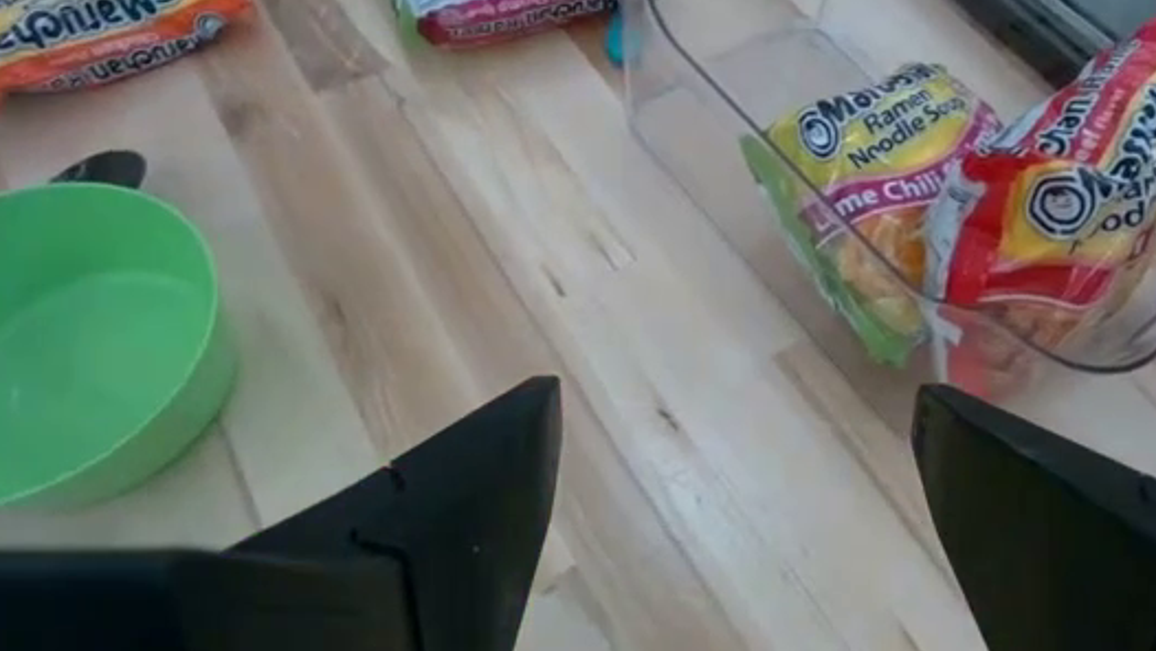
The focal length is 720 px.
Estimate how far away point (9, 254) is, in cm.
26.7
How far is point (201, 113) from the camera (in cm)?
34.1
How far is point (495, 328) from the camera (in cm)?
30.1
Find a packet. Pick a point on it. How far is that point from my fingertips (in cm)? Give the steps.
Where the fingertips would meet: pixel (743, 413), depth ≈ 10.9 cm
Packet: pixel (1042, 218), depth ≈ 22.7 cm
Forward = object depth - fingertip depth = 22.7 - 10.9 = 11.8 cm
Right of the fingertips ≈ 10.7 cm
Down from the fingertips ≈ -4.2 cm
Distance = √(forward² + right² + down²) = √(11.8² + 10.7² + (-4.2)²) = 16.5 cm
